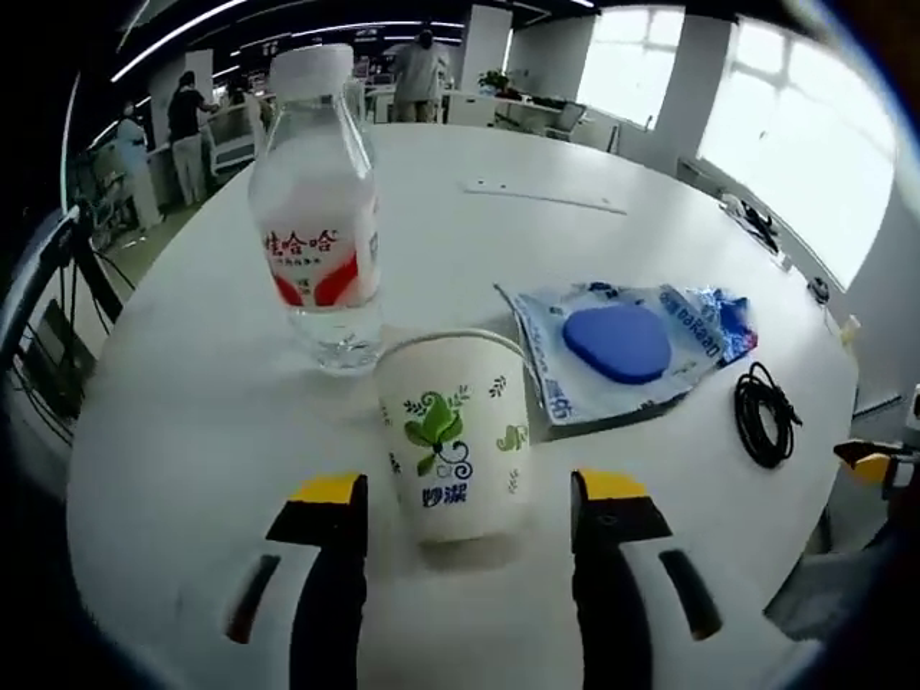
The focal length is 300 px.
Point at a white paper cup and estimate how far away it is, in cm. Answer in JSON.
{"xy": [453, 437], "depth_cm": 10.5}
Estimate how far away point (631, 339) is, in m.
0.22
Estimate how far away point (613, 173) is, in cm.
65.5
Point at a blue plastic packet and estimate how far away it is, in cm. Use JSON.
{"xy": [577, 398], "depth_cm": 18.1}
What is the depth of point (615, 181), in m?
0.59
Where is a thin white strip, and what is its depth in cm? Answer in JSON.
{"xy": [545, 194], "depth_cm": 42.2}
